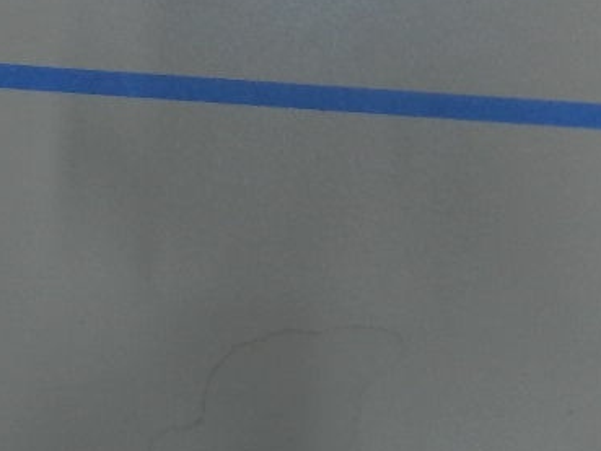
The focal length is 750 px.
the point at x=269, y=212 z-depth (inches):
11.8
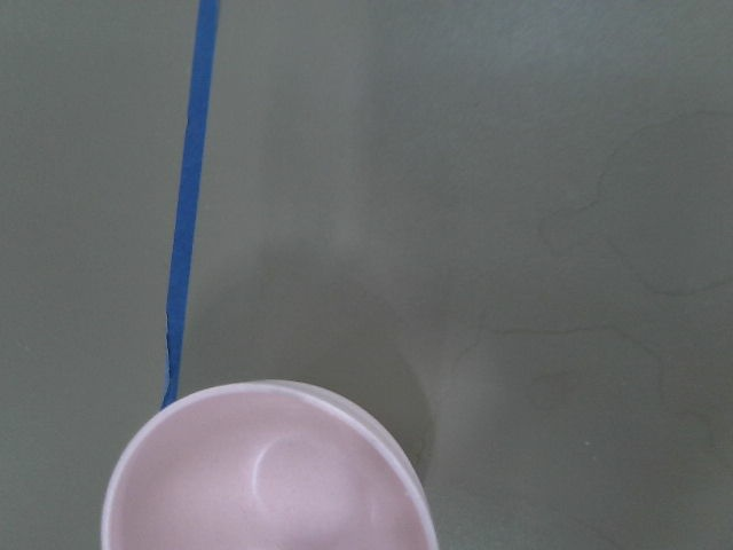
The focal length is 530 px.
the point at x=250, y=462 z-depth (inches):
8.9
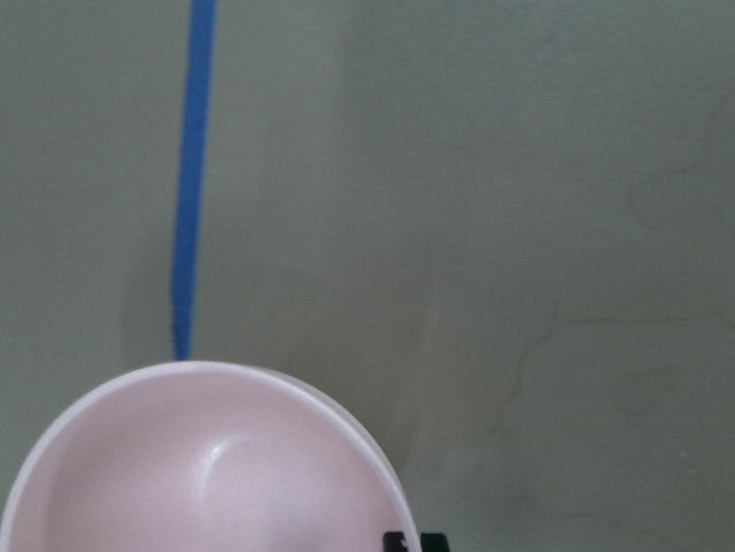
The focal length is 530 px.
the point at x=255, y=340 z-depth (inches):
7.9
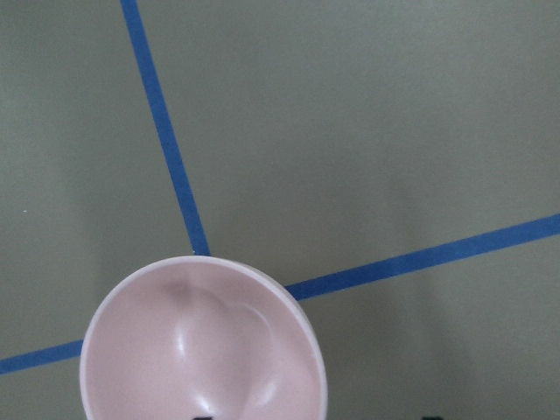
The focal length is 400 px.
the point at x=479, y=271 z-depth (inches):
8.4
